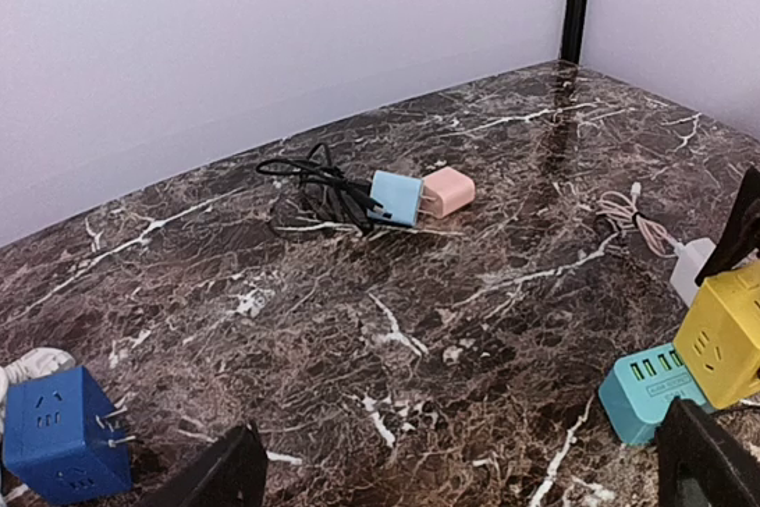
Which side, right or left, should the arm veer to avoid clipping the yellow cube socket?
left
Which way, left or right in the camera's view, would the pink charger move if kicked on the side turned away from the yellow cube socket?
right
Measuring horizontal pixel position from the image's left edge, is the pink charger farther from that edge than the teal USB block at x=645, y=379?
no
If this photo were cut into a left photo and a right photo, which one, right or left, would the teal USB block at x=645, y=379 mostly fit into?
right
